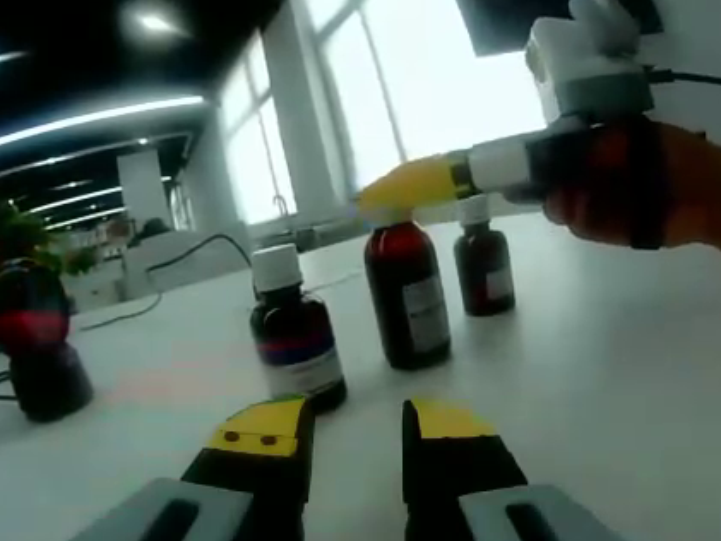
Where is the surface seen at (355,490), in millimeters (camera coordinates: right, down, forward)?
(-2, 100, 143)

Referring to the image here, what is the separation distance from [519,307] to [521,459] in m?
0.218

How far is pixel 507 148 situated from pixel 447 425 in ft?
0.428

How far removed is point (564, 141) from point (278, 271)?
0.169 metres

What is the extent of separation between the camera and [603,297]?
0.932 feet

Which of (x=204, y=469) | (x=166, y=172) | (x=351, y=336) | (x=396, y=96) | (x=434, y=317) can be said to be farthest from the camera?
(x=166, y=172)

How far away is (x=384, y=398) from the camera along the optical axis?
9.12 inches

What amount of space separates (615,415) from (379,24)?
216.0cm

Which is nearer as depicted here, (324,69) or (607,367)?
(607,367)

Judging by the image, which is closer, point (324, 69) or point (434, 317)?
point (434, 317)

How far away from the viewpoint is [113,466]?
0.576ft

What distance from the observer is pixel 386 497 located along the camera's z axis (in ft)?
0.441

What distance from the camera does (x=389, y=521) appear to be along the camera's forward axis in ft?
0.390

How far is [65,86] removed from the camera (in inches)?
84.29

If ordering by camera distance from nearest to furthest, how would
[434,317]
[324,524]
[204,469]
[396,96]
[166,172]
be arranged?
[204,469], [324,524], [434,317], [396,96], [166,172]

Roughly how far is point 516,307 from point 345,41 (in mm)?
2205

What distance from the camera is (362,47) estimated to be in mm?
1872

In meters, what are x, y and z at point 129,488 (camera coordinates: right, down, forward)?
(-0.135, 0.131, 0.153)

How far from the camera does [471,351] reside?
0.865 feet

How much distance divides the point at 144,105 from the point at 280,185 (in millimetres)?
2003

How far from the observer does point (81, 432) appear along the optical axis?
0.723 feet

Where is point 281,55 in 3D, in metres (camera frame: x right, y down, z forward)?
(-0.595, -1.646, 2.387)

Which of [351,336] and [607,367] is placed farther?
[351,336]
